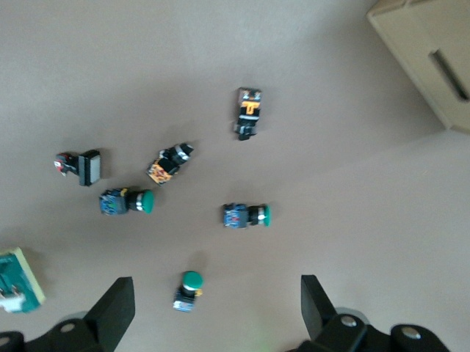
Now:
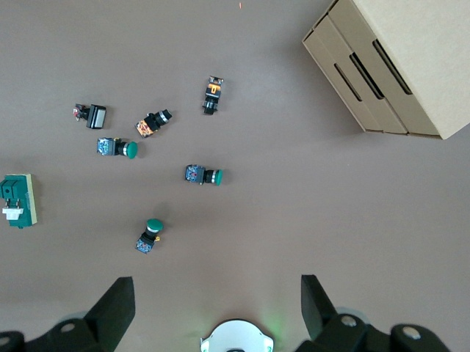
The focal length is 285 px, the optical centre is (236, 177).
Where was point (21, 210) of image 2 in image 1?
[21, 296]
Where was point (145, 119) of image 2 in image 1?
[159, 162]
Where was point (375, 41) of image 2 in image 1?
out of view
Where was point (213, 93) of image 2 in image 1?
[250, 114]
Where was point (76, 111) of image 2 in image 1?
[58, 164]
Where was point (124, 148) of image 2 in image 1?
[137, 202]
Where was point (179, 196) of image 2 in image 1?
[217, 241]
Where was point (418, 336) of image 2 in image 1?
on the gripper
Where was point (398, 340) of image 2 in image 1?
on the gripper
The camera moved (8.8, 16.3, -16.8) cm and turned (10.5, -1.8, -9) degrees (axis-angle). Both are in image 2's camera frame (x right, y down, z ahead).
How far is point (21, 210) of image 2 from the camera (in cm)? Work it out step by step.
Match in image 1: (21, 296)
Lens distortion: small
Without the rotation = (21, 296) rotated by (-10.5, 1.8, 9) degrees = (-4, 320)
Parallax in y = 320 − 210 = 110 px
Pixels from centre = 320 − 177 = 143 px
Depth = (focal length × move down − pixels from centre × move ahead) ÷ parallax = (285 × 16.3 − 143 × (-16.8)) ÷ 110 = (4645.5 − (-2402.4)) ÷ 110 = 7047.9 ÷ 110 = 64.1 cm
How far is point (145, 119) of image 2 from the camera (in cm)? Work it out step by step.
Match in image 1: (159, 162)
Lens distortion: small
Without the rotation = (159, 162) rotated by (-10.5, 1.8, 9) degrees = (167, 203)
Parallax in y = 203 − 119 = 84 px
Pixels from centre = 203 − 177 = 26 px
Depth = (focal length × move down − pixels from centre × move ahead) ÷ parallax = (285 × 16.3 − 26 × (-16.8)) ÷ 84 = (4645.5 − (-436.8)) ÷ 84 = 5082.3 ÷ 84 = 60.5 cm
